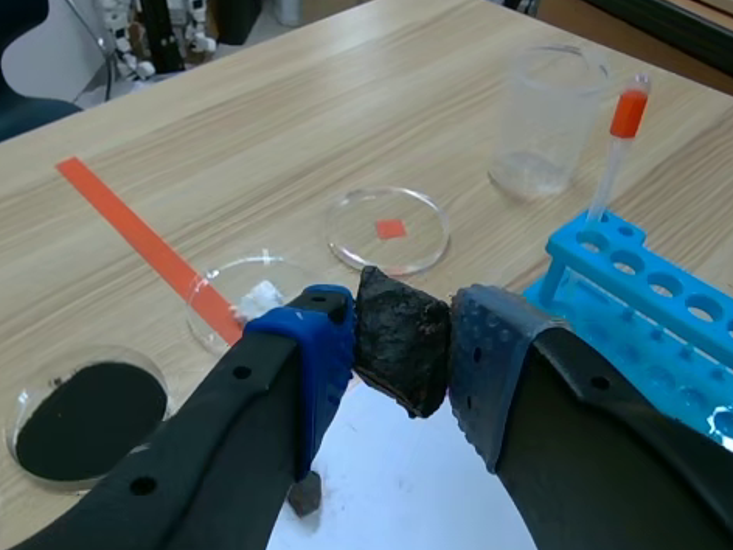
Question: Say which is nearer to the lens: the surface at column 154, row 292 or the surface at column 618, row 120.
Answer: surface at column 618, row 120

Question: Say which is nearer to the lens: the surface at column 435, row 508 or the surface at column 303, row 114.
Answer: surface at column 435, row 508

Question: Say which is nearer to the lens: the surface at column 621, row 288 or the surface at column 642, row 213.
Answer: surface at column 621, row 288

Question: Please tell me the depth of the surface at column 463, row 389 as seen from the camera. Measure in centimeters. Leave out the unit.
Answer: 13.6

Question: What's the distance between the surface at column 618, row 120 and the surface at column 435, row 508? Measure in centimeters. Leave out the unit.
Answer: 20.8

